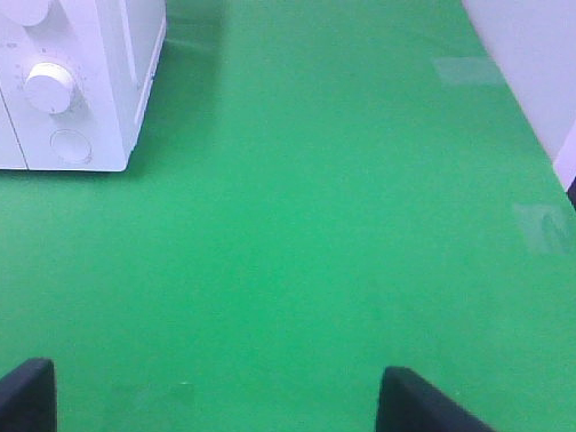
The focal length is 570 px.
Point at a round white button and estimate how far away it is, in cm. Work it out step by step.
Location: (50, 85)
Opposite edges: (40, 108), (61, 66)
Apparent size = √((61 - 40)² + (108 - 66)²) = 47 px
Physical size ≈ 3.7 cm
Distance from the camera = focal length × physical size / apparent size = 570 × 3.7 / 47 = 44.9 cm
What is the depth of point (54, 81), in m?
0.437
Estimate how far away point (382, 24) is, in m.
0.720
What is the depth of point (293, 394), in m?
0.391
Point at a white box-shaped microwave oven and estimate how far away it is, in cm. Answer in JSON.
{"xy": [14, 85], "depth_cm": 45.6}
